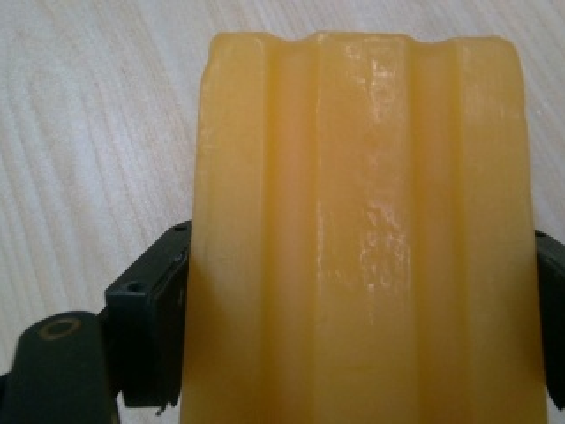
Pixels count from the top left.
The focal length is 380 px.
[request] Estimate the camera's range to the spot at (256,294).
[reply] The spot at (256,294) sits about 75mm away.
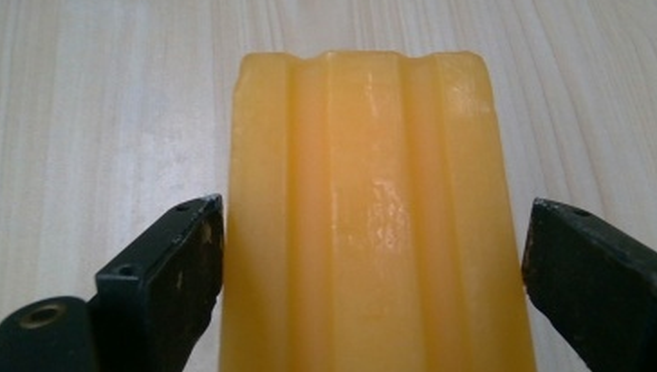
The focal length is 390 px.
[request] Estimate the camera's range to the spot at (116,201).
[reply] The spot at (116,201) sits about 186mm away.
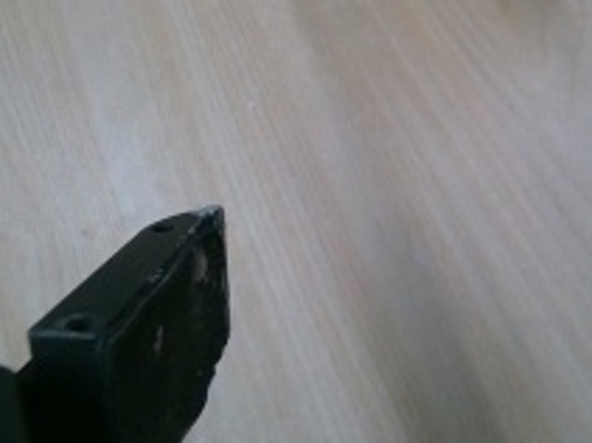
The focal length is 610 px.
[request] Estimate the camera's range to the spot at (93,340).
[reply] The spot at (93,340) sits about 67mm away.
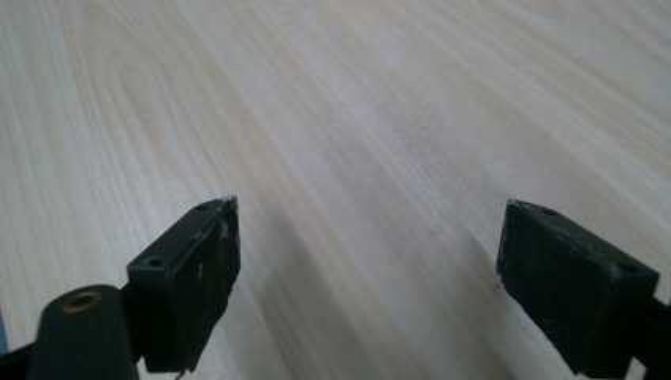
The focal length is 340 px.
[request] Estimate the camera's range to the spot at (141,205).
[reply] The spot at (141,205) sits about 129mm away.
